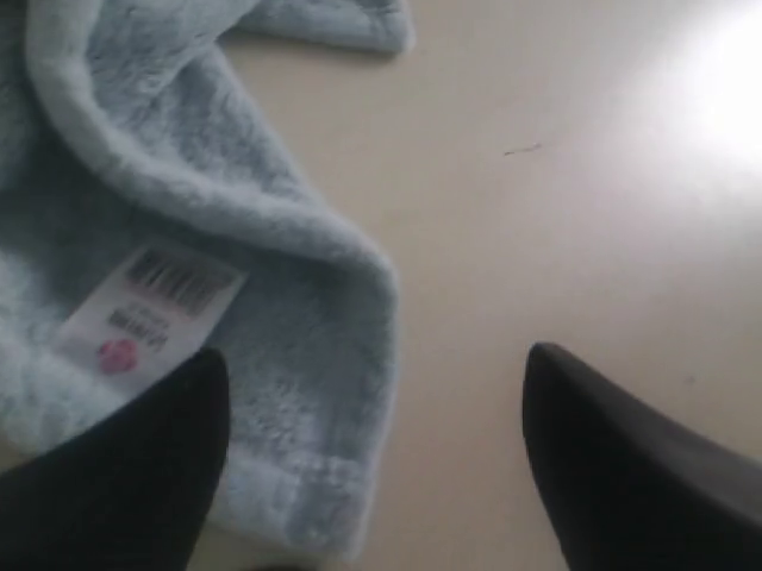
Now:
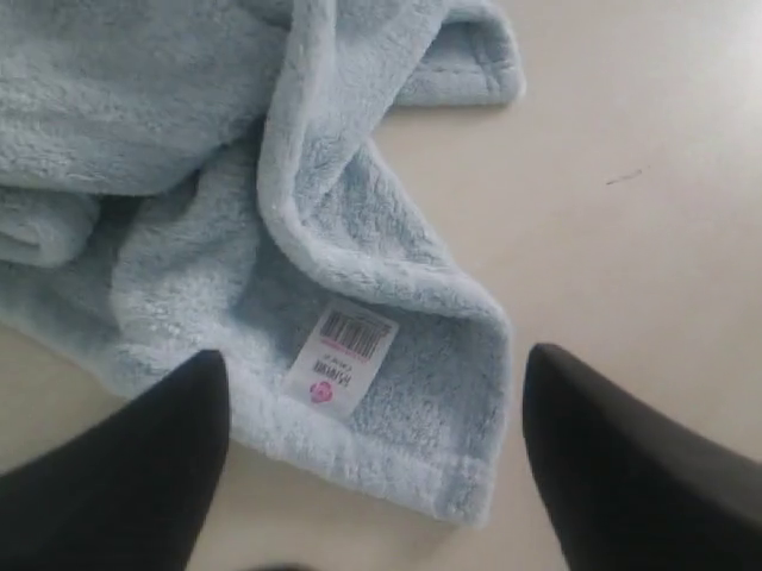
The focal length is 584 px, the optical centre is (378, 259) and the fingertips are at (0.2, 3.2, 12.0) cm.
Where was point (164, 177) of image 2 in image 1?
out of view
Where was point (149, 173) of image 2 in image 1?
out of view
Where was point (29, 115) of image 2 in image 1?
out of view
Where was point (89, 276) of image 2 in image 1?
out of view
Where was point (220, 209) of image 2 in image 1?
out of view
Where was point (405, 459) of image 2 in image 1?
[246, 459]
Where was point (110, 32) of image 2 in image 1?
out of view
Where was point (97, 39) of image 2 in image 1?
out of view
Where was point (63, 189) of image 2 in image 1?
out of view
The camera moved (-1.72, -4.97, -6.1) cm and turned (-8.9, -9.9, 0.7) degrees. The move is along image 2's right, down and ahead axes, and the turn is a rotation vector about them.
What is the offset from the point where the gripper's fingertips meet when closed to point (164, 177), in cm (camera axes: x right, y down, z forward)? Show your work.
In image 1: out of view, so can't triangulate
Depth by eye ≈ 20.4 cm
Right of the camera = (x − centre x) × depth ÷ focal length = (164 − 378) × 20.4 ÷ 584 = -7.5 cm
Down from the camera = (y − centre y) × depth ÷ focal length = (177 − 259) × 20.4 ÷ 584 = -2.9 cm
Offset = (right, down, depth) − fingertips = (-7.5, -2.9, 20.4) − (0.2, 3.2, 12.0) = (-7.7, -6.1, 8.4) cm
Between the fingers? no
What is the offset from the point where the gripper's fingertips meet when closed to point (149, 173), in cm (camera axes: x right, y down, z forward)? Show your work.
In image 1: out of view, so can't triangulate
Depth by eye ≈ 19.9 cm
Right of the camera = (x − centre x) × depth ÷ focal length = (149 − 378) × 19.9 ÷ 584 = -7.8 cm
Down from the camera = (y − centre y) × depth ÷ focal length = (173 − 259) × 19.9 ÷ 584 = -2.9 cm
Offset = (right, down, depth) − fingertips = (-7.8, -2.9, 19.9) − (0.2, 3.2, 12.0) = (-8.0, -6.1, 7.9) cm
Between the fingers? no
